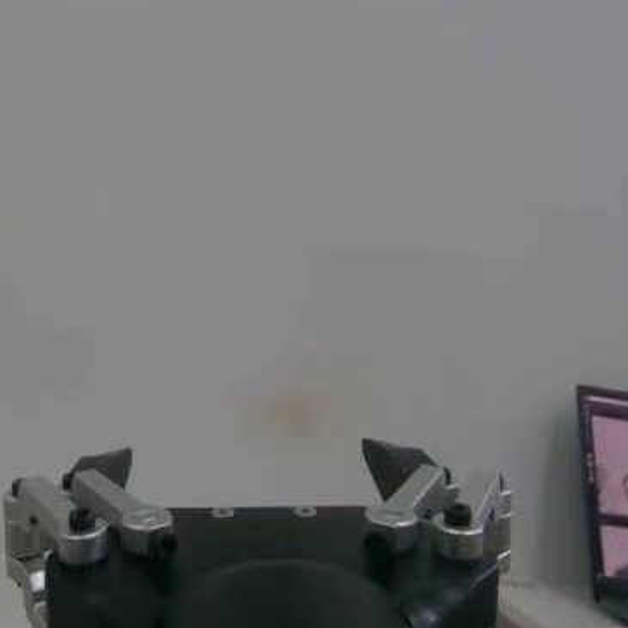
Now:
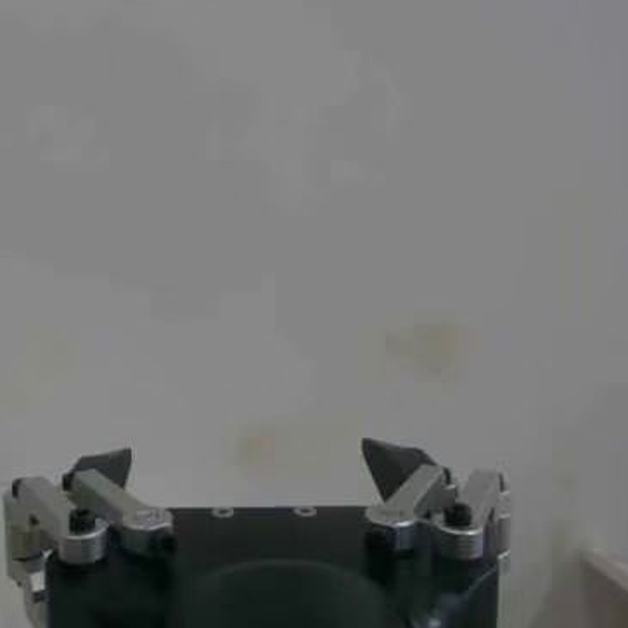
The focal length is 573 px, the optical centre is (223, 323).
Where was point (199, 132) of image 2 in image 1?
[39, 243]
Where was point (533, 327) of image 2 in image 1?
[384, 379]
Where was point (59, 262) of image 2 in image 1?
out of view
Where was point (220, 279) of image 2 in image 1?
[81, 382]
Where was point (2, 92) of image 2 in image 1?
out of view
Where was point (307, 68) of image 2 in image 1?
[134, 171]
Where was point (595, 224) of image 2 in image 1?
[420, 276]
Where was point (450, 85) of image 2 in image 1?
[270, 170]
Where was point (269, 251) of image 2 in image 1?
[125, 348]
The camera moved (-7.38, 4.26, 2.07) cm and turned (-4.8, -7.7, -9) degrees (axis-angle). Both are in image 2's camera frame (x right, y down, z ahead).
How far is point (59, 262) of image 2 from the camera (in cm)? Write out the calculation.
Match in image 1: out of view, so can't triangulate
Depth by eye ~ 66.3 cm
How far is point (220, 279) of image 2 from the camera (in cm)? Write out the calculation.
Match in image 1: (81, 382)
Lens distortion: small
Corrected for the turn = (81, 382) rotated by (4.8, 7.7, 9) degrees = (157, 317)
Shift in x = 157 - 220 = -63 px
Pixels from centre = 157 - 223 = -66 px
Depth = (focal length * move right - pixels from centre * move ahead) / shift = (573 * (-7.38) - (-66) * 2.07) / (-63) = (-4228.74 - (-136.62)) / (-63) = -4092.12 / (-63) = 65.0 cm
